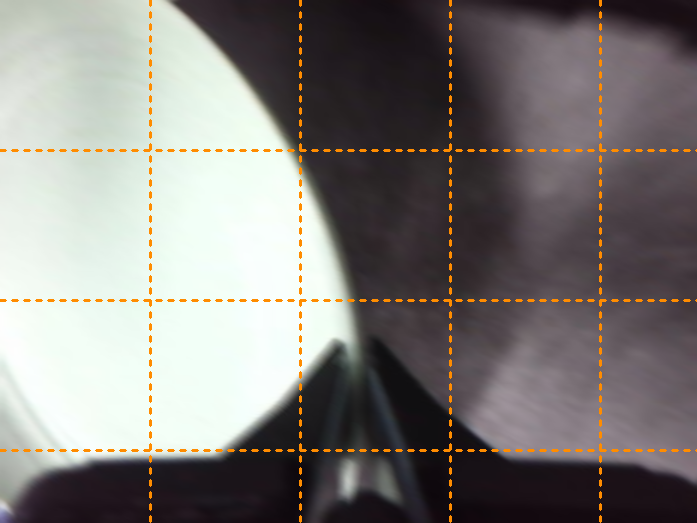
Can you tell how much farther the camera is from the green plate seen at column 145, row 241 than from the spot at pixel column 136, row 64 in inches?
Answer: 0.9
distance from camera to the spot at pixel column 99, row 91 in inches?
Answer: 6.4
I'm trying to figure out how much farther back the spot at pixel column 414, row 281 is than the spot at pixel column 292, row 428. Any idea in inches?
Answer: 3.4
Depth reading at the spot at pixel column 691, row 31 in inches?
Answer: 4.9
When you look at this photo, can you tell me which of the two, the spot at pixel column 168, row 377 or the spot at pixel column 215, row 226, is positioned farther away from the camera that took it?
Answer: spot at pixel column 168, row 377
